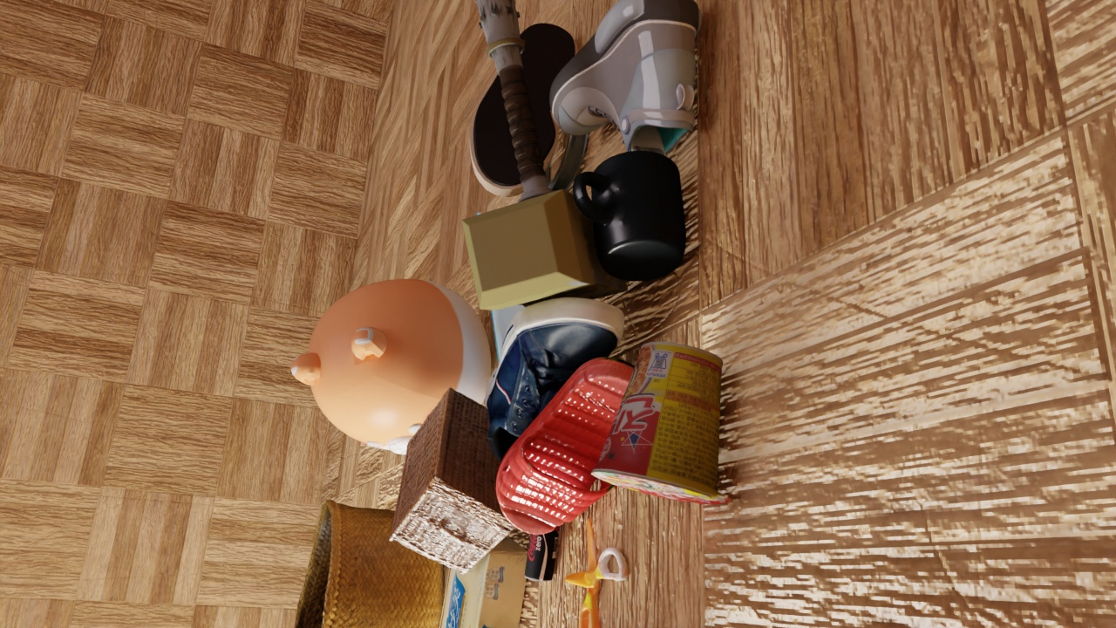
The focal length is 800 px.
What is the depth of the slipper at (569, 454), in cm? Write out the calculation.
Opposite edges: (633, 371), (506, 517)
True span parallel to the image plane ≈ 19.0 cm
Span in pixels = √((633 − 506)² + (517 − 371)²) = 194 px
Distance from the camera = focal length × true span ÷ span in pixels = 800 × 19.0 ÷ 194 = 78.4 cm
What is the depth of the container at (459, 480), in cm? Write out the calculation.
Opposite edges: (451, 388), (452, 569)
True span parallel to the image plane ≈ 22.2 cm
Span in pixels = √((452 − 451)² + (569 − 388)²) = 181 px
Distance from the camera = focal length × true span ÷ span in pixels = 800 × 22.2 ÷ 181 = 98.1 cm
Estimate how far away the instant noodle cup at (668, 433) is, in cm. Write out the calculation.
Opposite edges: (662, 341), (662, 497)
True span parallel to the image plane ≈ 12.4 cm
Span in pixels = 497 − 341 = 156 px
Distance from the camera = focal length × true span ÷ span in pixels = 800 × 12.4 ÷ 156 = 63.6 cm
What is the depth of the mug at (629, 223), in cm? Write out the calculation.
Opposite edges: (629, 151), (629, 281)
True span parallel to the image plane ≈ 11.9 cm
Span in pixels = 281 − 151 = 130 px
Distance from the camera = focal length × true span ÷ span in pixels = 800 × 11.9 ÷ 130 = 73.2 cm
